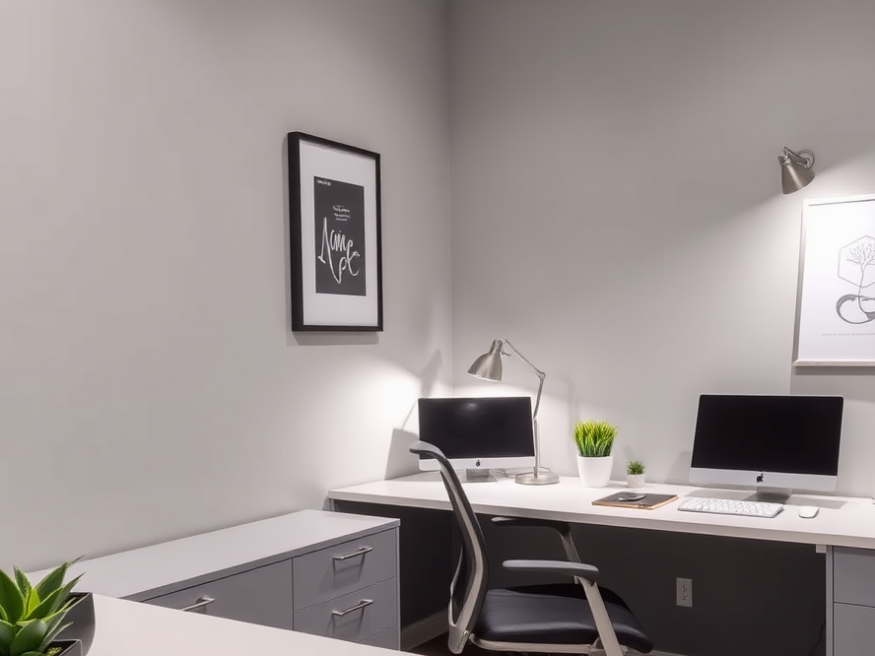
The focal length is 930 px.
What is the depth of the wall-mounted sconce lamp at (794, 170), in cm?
316.4
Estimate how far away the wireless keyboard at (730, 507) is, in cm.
287.9
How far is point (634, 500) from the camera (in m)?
3.107
